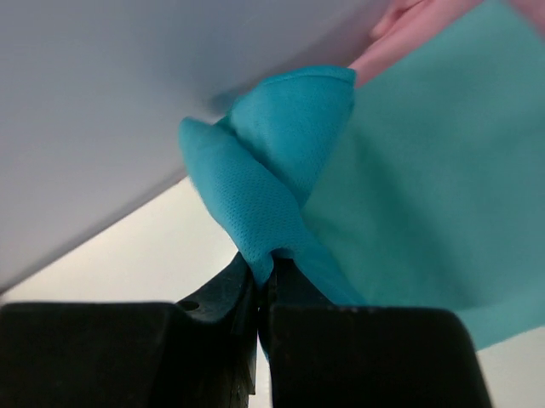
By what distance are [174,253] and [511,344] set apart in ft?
1.109

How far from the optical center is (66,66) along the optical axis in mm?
167

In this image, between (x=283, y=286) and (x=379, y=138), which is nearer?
(x=283, y=286)

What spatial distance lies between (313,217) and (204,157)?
0.366 ft

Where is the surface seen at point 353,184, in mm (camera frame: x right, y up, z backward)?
(52, 13, -235)

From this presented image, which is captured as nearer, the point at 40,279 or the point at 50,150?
the point at 50,150

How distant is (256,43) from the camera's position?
21.7 centimetres

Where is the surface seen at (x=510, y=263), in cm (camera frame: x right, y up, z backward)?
(14.6, -3.9, -20.9)

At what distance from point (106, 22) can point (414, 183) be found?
198mm

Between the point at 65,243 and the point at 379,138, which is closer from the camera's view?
the point at 379,138

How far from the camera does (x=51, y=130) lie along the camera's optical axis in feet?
0.690

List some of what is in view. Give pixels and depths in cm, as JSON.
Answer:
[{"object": "pink cloth t-shirt", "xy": [409, 21], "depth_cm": 23.1}, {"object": "lighter mint-green cloth t-shirt", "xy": [426, 187], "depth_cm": 22.2}, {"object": "deep teal-blue cloth t-shirt", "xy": [272, 170], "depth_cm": 14.5}]

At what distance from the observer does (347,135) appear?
0.234 m

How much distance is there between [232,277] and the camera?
0.095 m

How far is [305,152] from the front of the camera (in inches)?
5.85

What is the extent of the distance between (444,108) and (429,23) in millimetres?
59

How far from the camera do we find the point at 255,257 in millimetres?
110

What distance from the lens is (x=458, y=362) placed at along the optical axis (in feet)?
0.100
